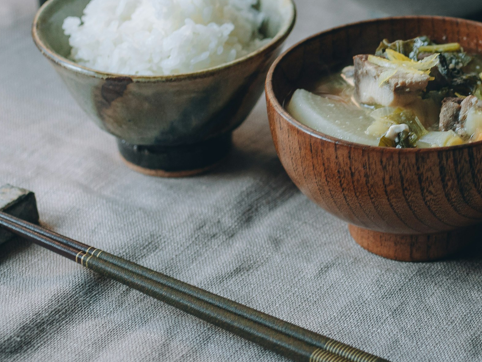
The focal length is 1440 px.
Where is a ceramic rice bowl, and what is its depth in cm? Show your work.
Pixel: (164, 100)
Endpoints: (40, 51), (258, 98)
Span in pixels = √((258 - 40)² + (98 - 51)²) = 223 px
Physical span ≈ 10.0 cm
Depth = focal length · physical span / span in pixels = 1440 · 10.0 / 223 = 64.6 cm
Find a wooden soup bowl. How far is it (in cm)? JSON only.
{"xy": [411, 177], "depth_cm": 55.7}
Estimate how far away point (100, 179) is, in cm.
67.1
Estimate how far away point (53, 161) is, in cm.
68.3
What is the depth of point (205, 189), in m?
0.666
